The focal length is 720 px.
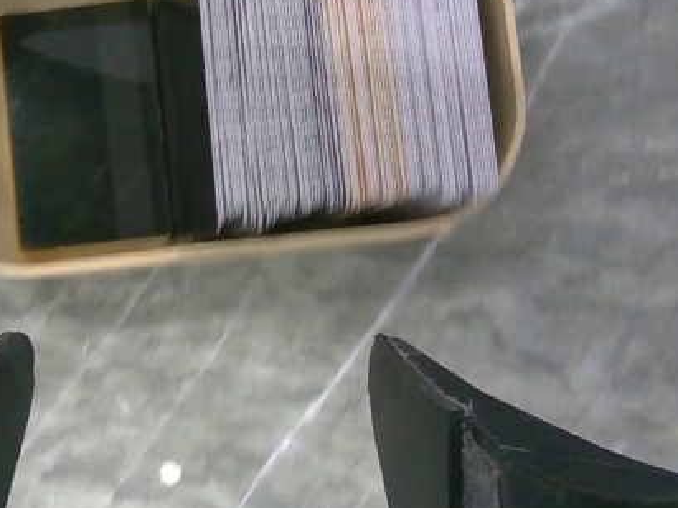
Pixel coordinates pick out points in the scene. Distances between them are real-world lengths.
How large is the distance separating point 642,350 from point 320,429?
0.116 m

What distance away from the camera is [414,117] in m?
0.209

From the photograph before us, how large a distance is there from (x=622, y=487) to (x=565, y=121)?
21.8 centimetres

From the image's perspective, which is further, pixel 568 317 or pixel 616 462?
pixel 568 317

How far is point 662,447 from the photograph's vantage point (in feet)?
0.879

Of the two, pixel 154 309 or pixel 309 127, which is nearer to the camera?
pixel 309 127

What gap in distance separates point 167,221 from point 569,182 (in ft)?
0.470

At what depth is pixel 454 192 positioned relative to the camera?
0.682 feet

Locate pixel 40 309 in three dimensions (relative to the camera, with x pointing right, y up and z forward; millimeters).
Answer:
(-109, -20, 248)

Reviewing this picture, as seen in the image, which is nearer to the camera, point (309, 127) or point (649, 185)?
point (309, 127)

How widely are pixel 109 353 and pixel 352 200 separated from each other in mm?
110

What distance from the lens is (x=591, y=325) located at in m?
0.268

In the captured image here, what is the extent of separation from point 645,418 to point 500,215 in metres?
0.087

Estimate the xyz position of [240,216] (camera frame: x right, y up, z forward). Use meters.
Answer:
(-0.029, 0.011, 0.204)

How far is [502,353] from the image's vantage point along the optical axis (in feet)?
0.867

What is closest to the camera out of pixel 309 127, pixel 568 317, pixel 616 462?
pixel 616 462

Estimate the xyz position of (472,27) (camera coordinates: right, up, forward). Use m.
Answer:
(0.037, 0.064, 0.211)

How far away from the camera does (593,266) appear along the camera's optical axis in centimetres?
26.9

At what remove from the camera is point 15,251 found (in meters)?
0.240

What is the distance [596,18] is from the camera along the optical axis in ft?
0.900

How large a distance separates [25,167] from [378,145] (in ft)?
0.414

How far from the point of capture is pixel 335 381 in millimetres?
258

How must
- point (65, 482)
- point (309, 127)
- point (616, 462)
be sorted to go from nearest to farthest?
point (616, 462)
point (309, 127)
point (65, 482)
